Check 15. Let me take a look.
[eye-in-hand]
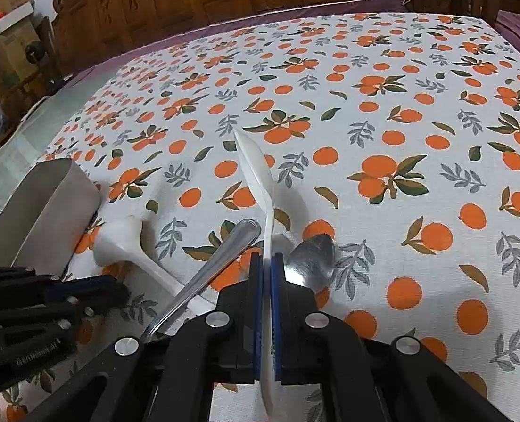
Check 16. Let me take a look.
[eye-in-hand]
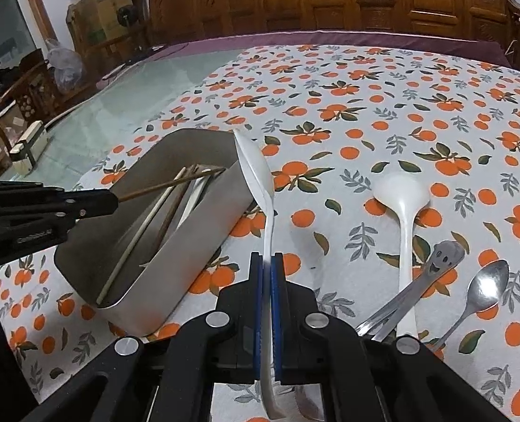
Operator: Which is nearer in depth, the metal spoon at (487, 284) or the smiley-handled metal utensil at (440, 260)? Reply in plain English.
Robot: The metal spoon is the nearer one.
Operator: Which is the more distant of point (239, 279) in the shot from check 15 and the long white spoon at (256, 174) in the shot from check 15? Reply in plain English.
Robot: That's point (239, 279) in the shot from check 15.
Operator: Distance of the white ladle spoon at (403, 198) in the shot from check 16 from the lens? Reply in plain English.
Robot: Roughly 22.4 cm from the viewpoint.
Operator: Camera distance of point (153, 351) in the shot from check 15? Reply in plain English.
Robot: Its depth is about 7.2 cm.
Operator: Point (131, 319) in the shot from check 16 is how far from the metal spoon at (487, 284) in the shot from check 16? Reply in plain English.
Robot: I'd say 26.1 cm.
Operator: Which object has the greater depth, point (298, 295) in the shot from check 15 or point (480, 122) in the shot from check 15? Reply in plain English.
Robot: Point (480, 122) in the shot from check 15 is the farther one.
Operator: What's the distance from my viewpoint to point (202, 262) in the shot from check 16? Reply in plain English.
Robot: Approximately 24.2 cm.
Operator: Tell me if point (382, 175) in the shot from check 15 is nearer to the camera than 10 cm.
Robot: No.
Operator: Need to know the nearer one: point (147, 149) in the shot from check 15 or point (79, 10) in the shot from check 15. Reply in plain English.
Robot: Point (147, 149) in the shot from check 15 is closer to the camera.
